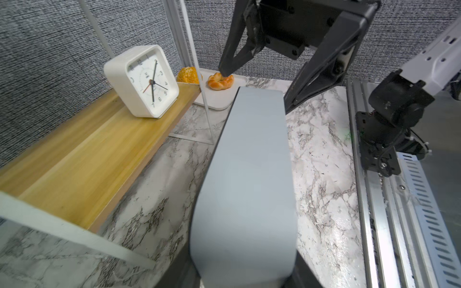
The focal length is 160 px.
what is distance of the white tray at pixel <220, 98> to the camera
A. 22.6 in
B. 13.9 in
A
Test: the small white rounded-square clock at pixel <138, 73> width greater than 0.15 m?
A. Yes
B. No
B
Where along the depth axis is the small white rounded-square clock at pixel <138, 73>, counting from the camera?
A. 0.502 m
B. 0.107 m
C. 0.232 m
C
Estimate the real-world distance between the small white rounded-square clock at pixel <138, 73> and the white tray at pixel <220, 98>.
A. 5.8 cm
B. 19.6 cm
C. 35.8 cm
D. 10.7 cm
C
